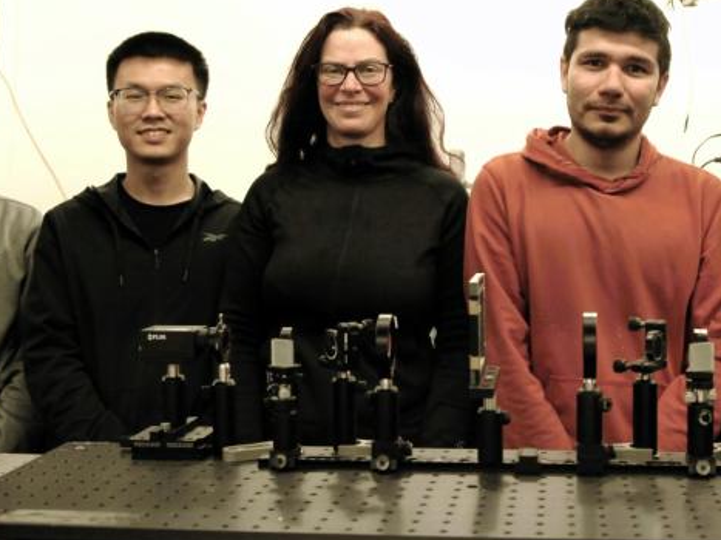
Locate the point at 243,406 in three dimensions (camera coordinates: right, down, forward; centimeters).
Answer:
(-23, 27, 206)

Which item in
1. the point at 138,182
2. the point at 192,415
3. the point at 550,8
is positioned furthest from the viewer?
the point at 550,8

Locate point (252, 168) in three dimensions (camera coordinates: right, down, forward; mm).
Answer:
(-449, -422, 4368)

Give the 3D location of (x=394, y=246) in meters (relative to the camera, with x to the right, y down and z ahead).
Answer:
(0.07, -0.05, 2.09)

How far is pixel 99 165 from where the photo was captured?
4.46 m

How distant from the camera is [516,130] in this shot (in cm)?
414

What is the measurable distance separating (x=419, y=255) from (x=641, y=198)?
1.53 ft

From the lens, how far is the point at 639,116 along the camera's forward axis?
6.77ft

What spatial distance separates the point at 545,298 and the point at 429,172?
387 mm

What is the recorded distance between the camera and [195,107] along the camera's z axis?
248cm

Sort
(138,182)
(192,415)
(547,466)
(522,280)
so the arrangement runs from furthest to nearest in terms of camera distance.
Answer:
(138,182), (522,280), (192,415), (547,466)

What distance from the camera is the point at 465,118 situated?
13.6ft

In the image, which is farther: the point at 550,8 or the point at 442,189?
the point at 550,8

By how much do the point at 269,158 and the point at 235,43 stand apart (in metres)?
0.49

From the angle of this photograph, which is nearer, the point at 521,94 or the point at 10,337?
the point at 10,337

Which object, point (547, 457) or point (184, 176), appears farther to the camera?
point (184, 176)

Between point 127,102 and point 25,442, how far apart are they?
2.67 feet

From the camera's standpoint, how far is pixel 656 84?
6.81 feet

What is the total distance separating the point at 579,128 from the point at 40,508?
4.27 ft

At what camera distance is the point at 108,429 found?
222cm

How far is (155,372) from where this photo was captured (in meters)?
2.29

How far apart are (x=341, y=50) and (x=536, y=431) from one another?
0.89 meters

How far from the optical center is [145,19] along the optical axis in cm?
439
